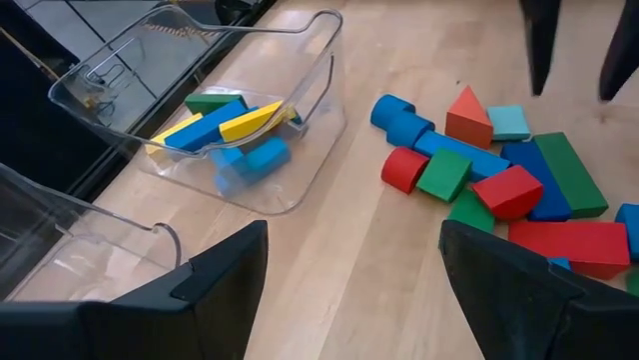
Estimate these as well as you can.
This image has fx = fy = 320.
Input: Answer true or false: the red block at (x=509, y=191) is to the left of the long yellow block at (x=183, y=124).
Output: False.
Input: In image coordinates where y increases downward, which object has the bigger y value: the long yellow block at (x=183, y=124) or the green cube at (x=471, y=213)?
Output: The green cube.
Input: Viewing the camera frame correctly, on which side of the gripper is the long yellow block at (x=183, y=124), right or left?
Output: Left.
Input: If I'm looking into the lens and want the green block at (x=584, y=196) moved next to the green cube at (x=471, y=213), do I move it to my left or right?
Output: Right.
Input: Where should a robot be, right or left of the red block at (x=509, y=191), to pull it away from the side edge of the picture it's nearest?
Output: Left.
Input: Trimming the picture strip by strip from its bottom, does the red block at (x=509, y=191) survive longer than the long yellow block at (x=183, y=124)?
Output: No.
